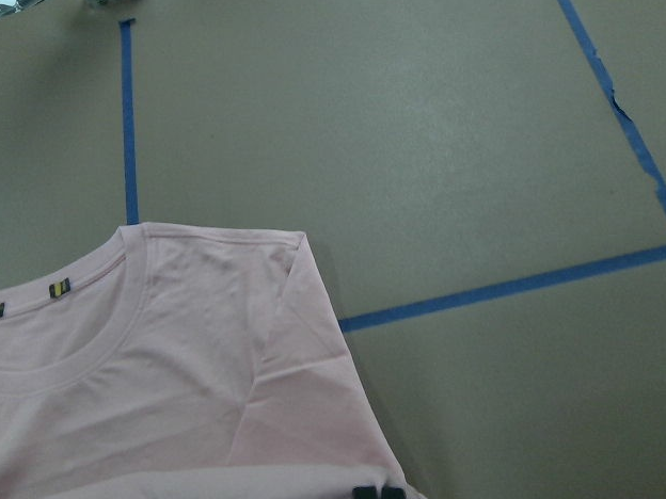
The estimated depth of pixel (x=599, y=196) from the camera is 0.36 m.
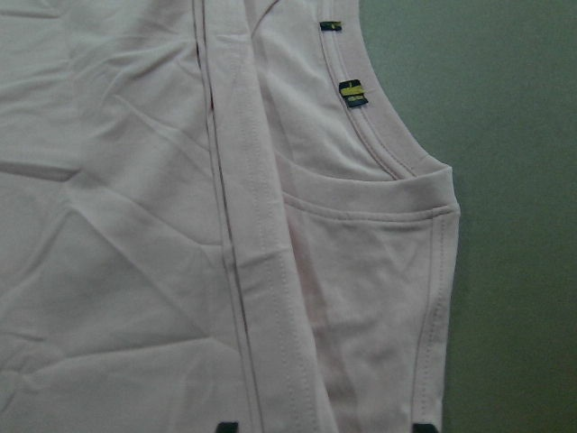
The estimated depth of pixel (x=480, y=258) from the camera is 0.19 m.
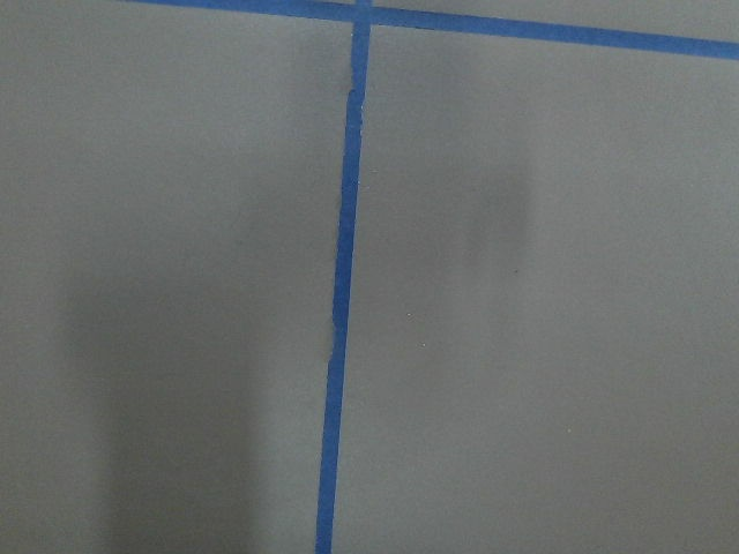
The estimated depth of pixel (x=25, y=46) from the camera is 0.30 m.
